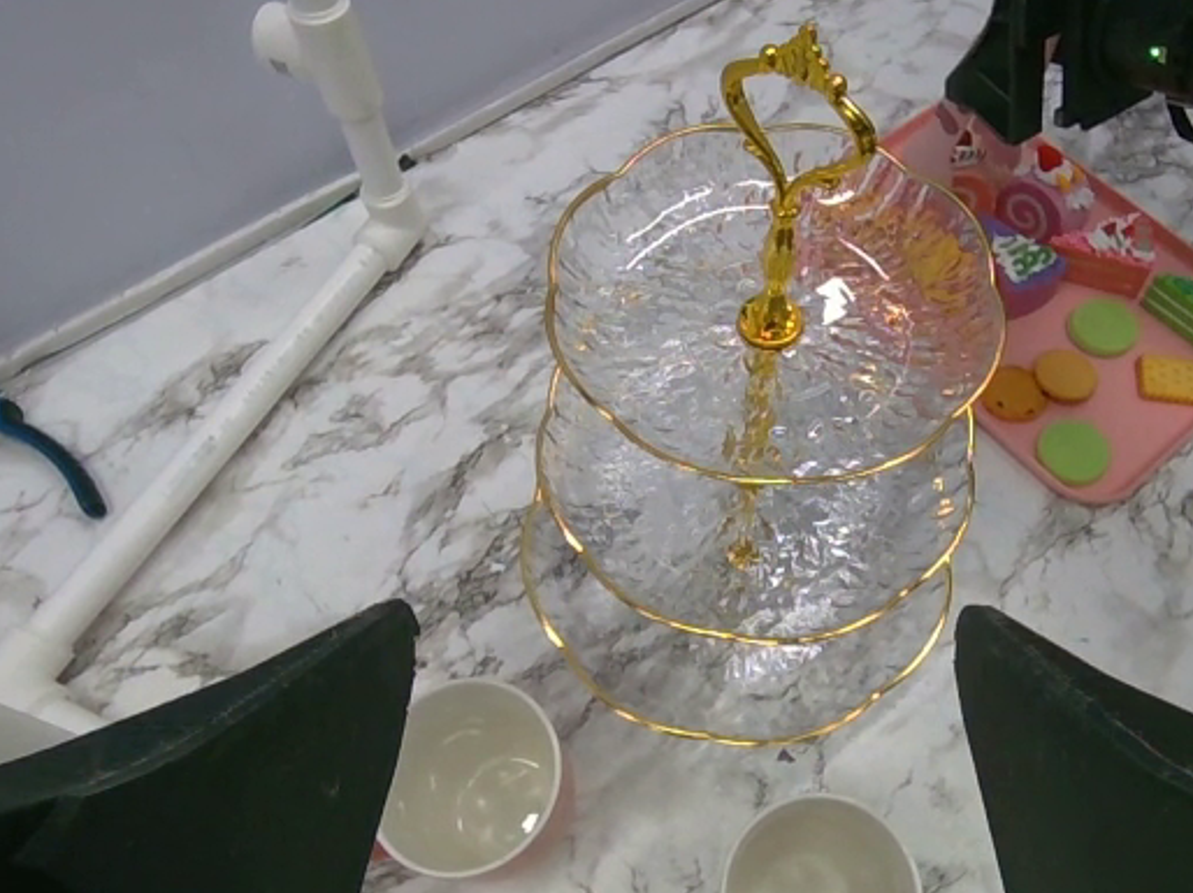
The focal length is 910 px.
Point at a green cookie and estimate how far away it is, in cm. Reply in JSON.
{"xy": [1071, 446], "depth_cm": 56.5}
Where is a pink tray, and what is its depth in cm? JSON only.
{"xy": [1147, 430], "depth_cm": 57.6}
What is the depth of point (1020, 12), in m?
0.43
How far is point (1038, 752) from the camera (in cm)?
11.0
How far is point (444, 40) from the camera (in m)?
0.65
